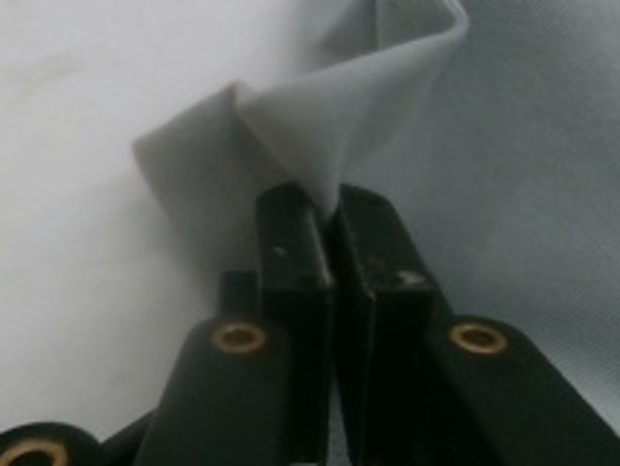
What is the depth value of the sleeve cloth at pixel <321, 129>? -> It's 9.6 centimetres away.
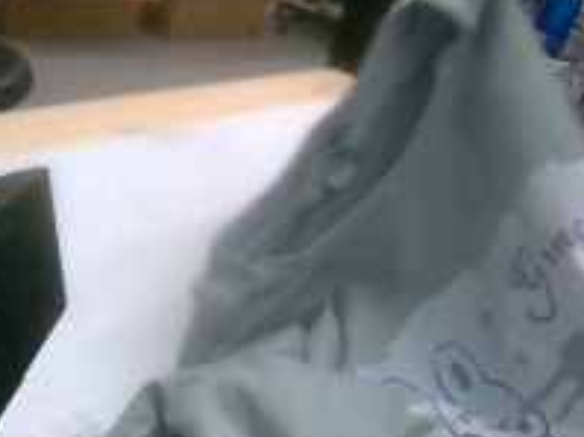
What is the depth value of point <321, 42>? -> It's 304.6 centimetres away.
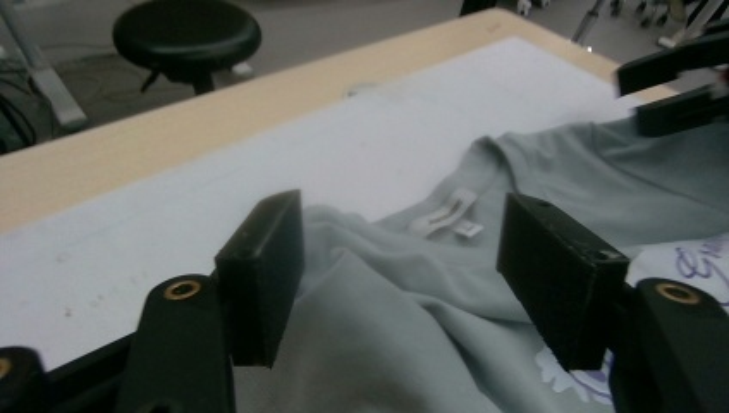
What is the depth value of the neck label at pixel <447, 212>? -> It's 23.7 centimetres away.
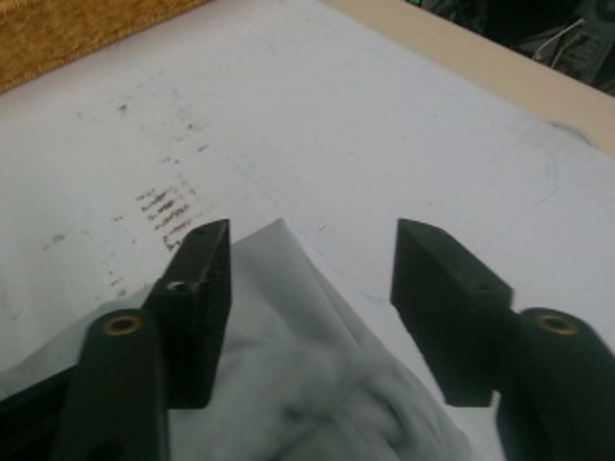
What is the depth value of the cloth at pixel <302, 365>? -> It's 21.2 centimetres away.
